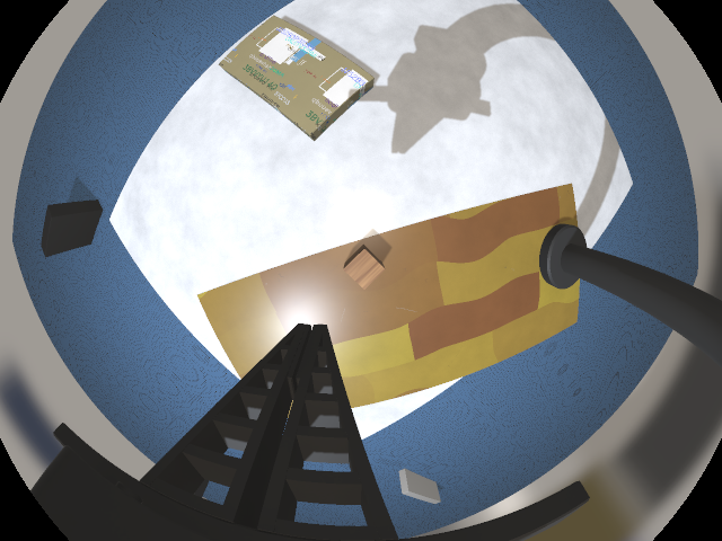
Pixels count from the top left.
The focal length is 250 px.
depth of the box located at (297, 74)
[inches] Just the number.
7.6

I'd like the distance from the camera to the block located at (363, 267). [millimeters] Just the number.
240

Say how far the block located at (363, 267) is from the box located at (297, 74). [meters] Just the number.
0.214

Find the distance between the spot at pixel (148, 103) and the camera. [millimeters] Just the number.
939

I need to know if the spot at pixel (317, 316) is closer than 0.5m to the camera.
yes

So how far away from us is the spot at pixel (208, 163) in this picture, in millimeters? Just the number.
236

